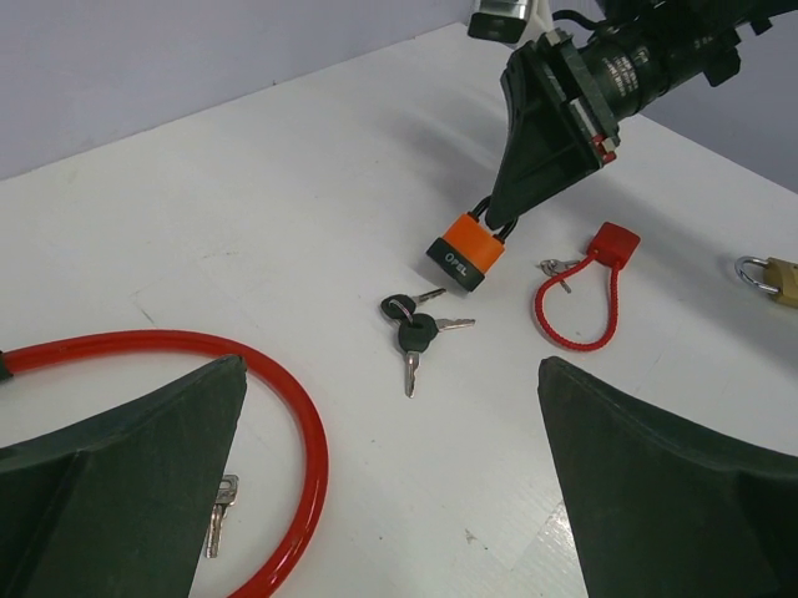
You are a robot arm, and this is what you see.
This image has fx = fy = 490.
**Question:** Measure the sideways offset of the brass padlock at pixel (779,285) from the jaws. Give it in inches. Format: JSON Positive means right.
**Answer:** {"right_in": 12.8}

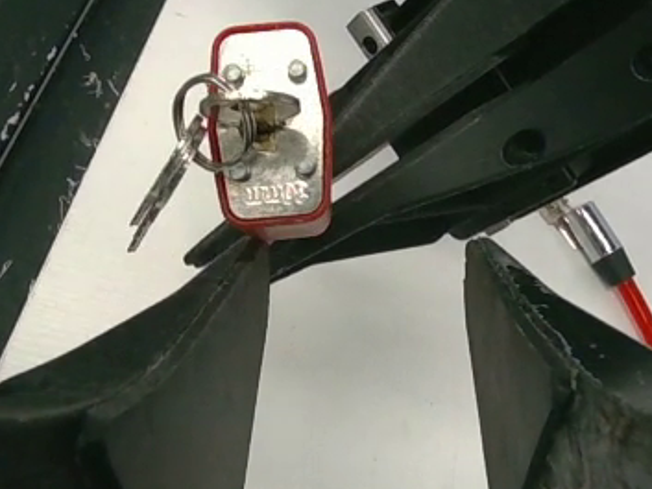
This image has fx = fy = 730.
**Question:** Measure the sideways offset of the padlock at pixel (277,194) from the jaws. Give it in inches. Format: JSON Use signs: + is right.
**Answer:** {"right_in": -0.6}

